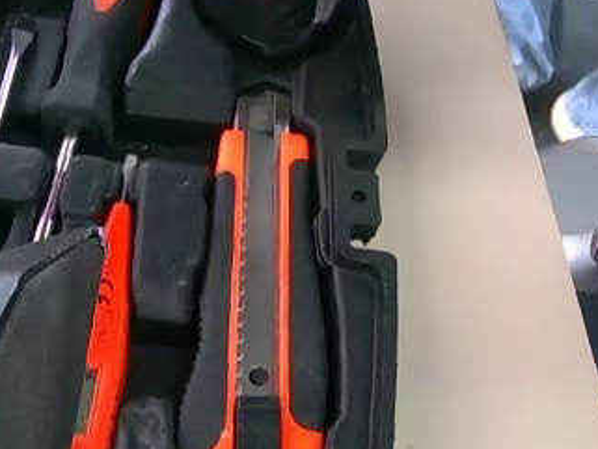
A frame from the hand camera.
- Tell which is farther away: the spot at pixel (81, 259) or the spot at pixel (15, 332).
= spot at pixel (81, 259)
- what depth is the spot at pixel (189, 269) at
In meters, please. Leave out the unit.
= 0.203
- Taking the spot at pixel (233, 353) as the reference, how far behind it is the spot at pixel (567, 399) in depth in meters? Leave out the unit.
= 0.030
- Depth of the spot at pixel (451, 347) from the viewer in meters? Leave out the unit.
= 0.227
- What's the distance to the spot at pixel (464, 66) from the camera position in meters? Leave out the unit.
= 0.294
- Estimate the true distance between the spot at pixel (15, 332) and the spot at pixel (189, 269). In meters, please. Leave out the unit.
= 0.132
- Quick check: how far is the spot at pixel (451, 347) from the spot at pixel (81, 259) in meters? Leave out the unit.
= 0.156
